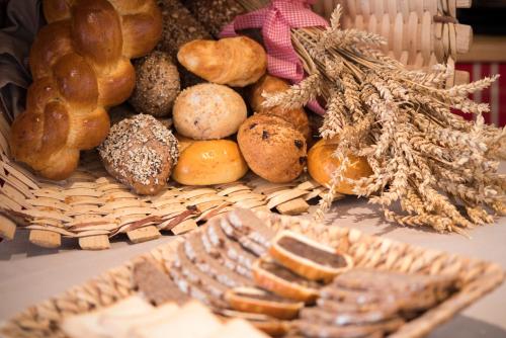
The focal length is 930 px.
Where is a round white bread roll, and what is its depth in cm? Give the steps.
Position in the image: (208, 111)
Opposite edges: (172, 114), (246, 108)
Span in the image = √((246 − 172)² + (114 − 108)²) = 74 px
Actual span ≈ 9.0 cm
Depth = focal length × actual span / span in the image = 930 × 9.0 / 74 = 113.1 cm
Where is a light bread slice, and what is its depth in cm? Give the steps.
Position in the image: (309, 257)
Opposite edges: (272, 244), (348, 269)
Span in the image = √((348 − 272)² + (269 − 244)²) = 80 px
Actual span ≈ 7.1 cm
Depth = focal length × actual span / span in the image = 930 × 7.1 / 80 = 82.5 cm
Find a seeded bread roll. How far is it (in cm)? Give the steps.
Position in the image: (140, 154)
Opposite edges: (118, 122), (163, 186)
Span in the image = √((163 − 118)² + (186 − 122)²) = 78 px
Actual span ≈ 9.1 cm
Depth = focal length × actual span / span in the image = 930 × 9.1 / 78 = 108.5 cm
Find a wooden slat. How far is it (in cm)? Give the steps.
Position in the image: (144, 234)
Opposite edges: (127, 235), (159, 232)
Span in the image = √((159 − 127)² + (235 − 232)²) = 32 px
Actual span ≈ 3.6 cm
Depth = focal length × actual span / span in the image = 930 × 3.6 / 32 = 104.6 cm
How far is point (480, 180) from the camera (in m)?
1.013
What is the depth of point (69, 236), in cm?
99.7
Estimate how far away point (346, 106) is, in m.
1.086
